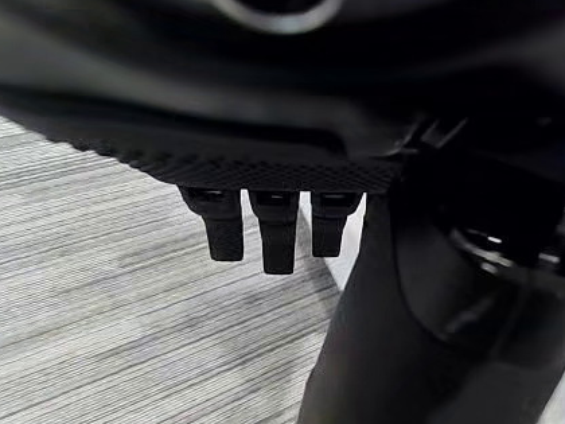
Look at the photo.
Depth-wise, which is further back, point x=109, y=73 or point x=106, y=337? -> point x=106, y=337
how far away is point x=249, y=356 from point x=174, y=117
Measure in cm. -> 51.0 centimeters
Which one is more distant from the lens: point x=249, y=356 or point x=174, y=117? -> point x=249, y=356
